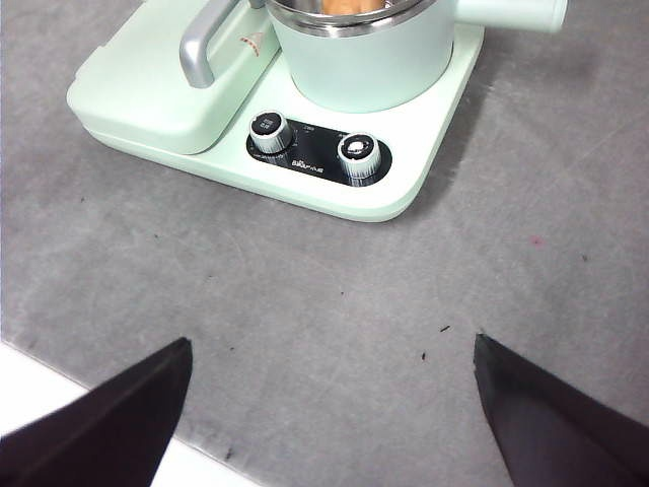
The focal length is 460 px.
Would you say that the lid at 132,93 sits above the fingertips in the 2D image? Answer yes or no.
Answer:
Yes.
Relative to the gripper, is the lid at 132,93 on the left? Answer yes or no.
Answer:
yes
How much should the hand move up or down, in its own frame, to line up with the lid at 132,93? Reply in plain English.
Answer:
The gripper should go 1.8 inches up.
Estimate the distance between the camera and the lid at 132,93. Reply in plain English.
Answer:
The depth of the lid at 132,93 is 16.6 inches.
